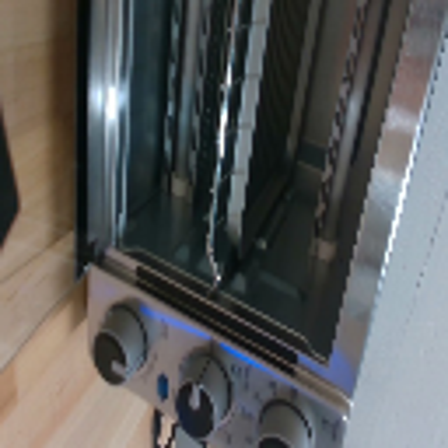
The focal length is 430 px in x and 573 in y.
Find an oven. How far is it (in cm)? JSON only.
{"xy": [246, 166], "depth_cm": 30.0}
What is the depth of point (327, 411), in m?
0.284
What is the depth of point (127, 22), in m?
0.289
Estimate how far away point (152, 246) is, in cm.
33.4
